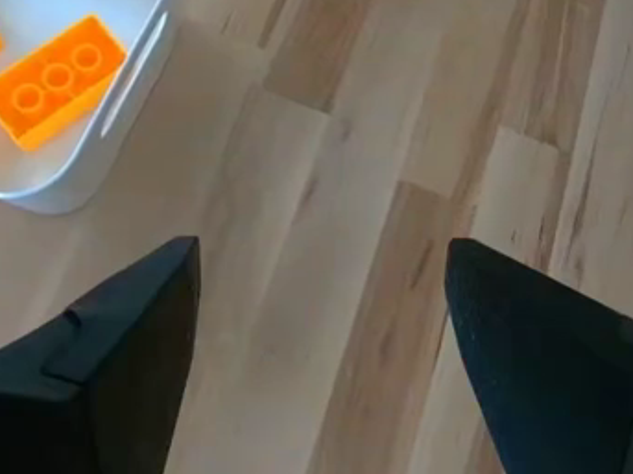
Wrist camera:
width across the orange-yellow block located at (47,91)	3.4 centimeters
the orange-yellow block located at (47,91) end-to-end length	6.4 centimeters
